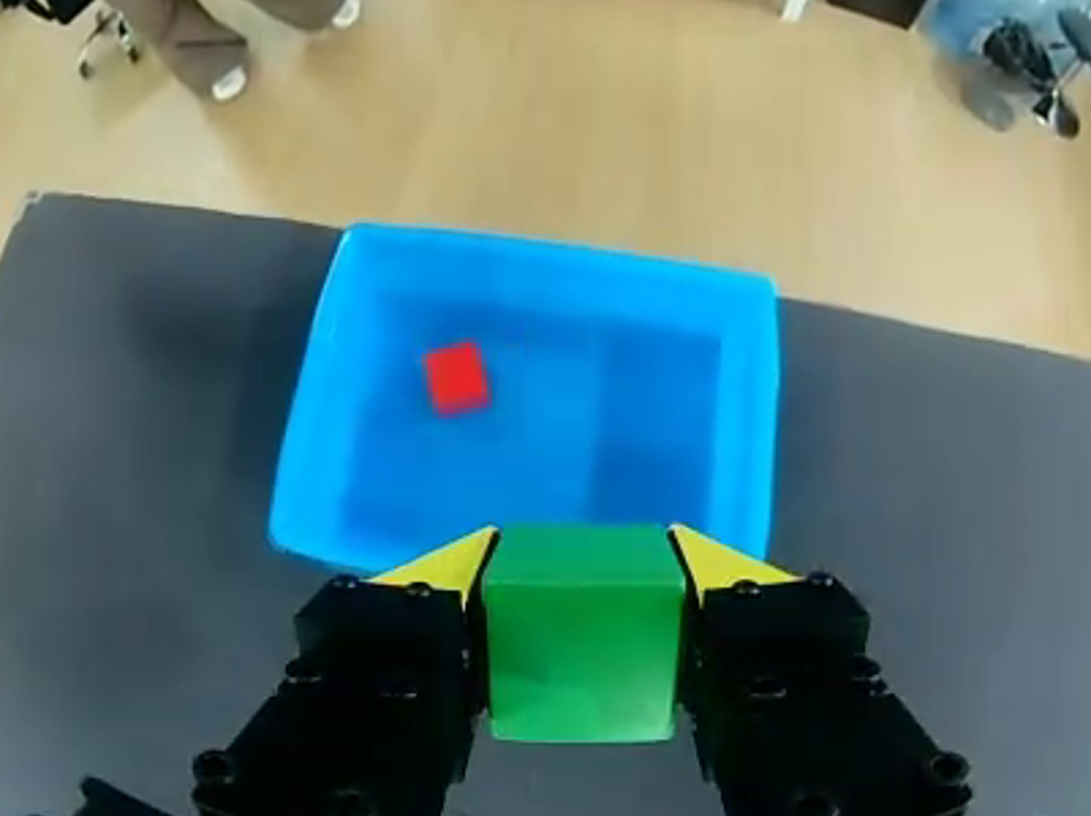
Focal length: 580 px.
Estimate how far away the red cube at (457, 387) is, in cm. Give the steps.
Actual size ≈ 3.4 cm
Opposite edges: (452, 347), (461, 411)
Size in pixels = √((461 − 452)² + (411 − 347)²) = 65 px
Distance from the camera = focal length × actual size / size in pixels = 580 × 3.4 / 65 = 30.3 cm
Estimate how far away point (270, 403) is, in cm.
31.7
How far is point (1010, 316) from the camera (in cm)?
118.6
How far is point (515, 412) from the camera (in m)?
0.320
